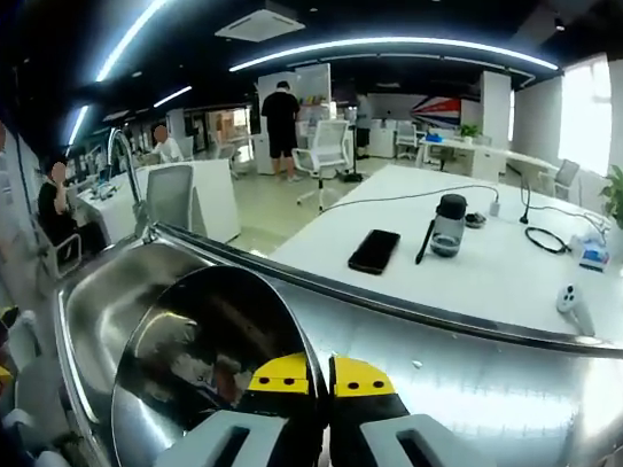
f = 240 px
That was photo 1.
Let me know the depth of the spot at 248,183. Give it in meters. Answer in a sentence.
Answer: The depth at the spot at 248,183 is 4.09 meters.
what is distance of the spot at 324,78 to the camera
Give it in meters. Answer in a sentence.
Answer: The distance between the lens and the spot at 324,78 is 3.73 meters.
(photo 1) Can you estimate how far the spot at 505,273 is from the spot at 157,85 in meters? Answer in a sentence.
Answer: The direct distance between the spot at 157,85 and the spot at 505,273 works out to 6.01 meters.
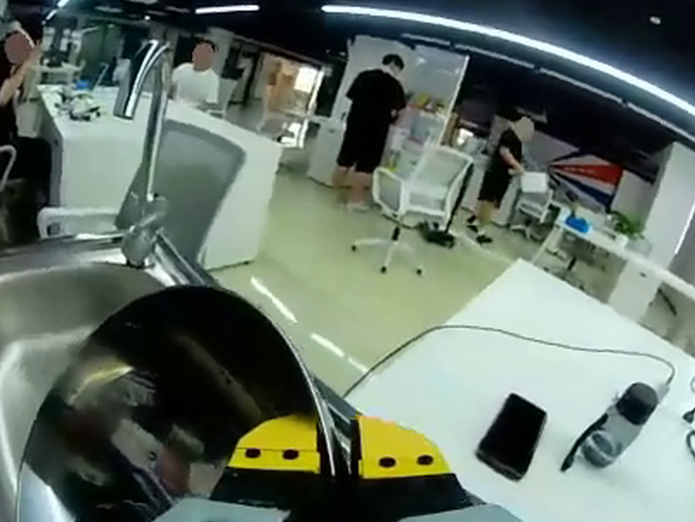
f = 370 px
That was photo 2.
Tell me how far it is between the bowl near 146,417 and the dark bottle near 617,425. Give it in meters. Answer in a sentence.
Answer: The distance separating the bowl near 146,417 and the dark bottle near 617,425 is roughly 0.56 meters.
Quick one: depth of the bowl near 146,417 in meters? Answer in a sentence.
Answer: The depth at the bowl near 146,417 is 0.17 meters.
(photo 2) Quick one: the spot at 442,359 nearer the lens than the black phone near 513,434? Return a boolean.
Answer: false
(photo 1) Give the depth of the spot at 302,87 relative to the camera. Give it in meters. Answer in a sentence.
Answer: The spot at 302,87 appears at a camera distance of 3.92 meters.
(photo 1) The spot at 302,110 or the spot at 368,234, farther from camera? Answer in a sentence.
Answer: Between the spot at 302,110 and the spot at 368,234, the more distant from the lens is the spot at 302,110.
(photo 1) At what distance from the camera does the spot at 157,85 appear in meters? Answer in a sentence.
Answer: The camera is separated from the spot at 157,85 by 3.73 meters.
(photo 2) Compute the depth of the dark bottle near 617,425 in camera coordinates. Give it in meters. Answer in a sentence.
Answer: The dark bottle near 617,425 has a depth from the camera of 0.38 meters.
